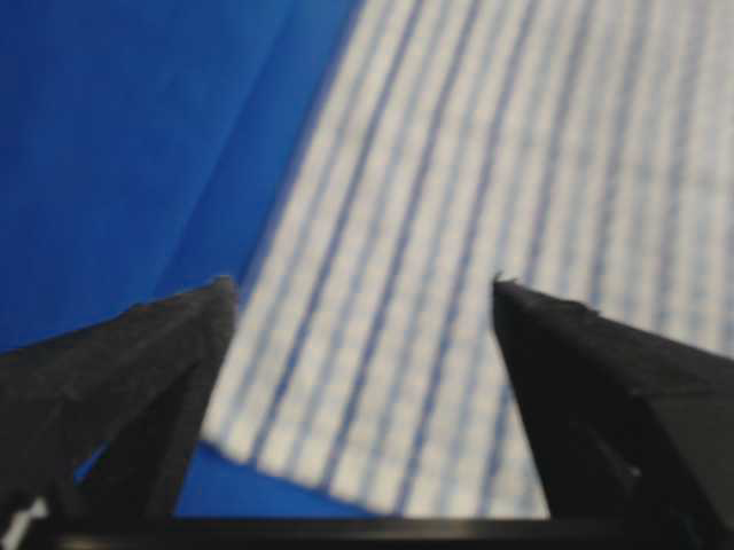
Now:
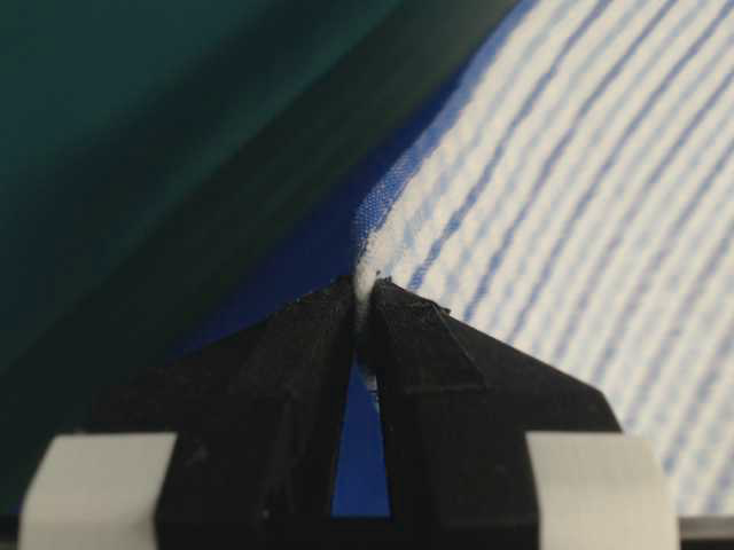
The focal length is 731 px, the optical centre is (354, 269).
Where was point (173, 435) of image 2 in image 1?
on the gripper
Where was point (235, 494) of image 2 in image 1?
on the gripper
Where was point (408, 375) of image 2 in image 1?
on the gripper
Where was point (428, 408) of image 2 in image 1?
on the gripper
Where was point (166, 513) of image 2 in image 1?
on the gripper
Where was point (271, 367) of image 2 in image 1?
on the gripper
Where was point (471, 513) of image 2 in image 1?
on the gripper
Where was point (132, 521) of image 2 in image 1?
moved
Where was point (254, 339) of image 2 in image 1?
on the gripper
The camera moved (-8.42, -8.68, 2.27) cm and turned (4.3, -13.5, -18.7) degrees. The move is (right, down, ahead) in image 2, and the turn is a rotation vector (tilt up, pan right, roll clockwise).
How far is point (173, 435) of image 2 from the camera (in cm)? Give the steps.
In image 1: it moves with the camera, so can't triangulate
Estimated depth ≈ 8.5 cm
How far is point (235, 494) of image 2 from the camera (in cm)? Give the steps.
In image 1: it moves with the camera, so can't triangulate
Estimated depth ≈ 7.4 cm
